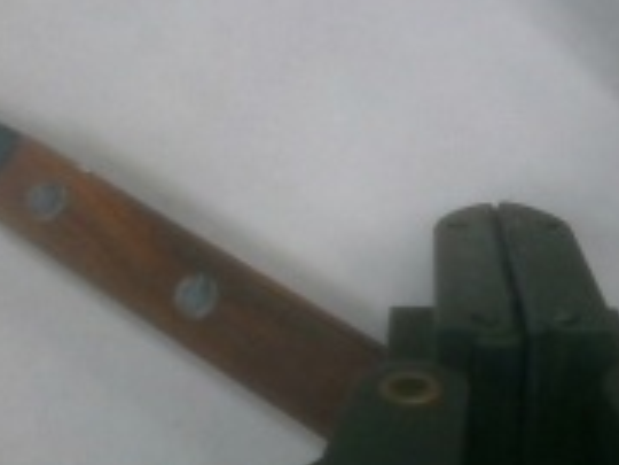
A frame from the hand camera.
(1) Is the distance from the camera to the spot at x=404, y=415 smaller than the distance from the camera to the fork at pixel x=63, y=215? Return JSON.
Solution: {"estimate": true}
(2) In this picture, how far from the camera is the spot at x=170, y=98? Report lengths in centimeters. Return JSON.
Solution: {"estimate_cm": 12.6}
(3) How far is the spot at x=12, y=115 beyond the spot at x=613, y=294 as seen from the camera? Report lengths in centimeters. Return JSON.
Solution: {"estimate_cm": 2.2}
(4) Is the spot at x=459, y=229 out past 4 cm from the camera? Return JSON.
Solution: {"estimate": true}
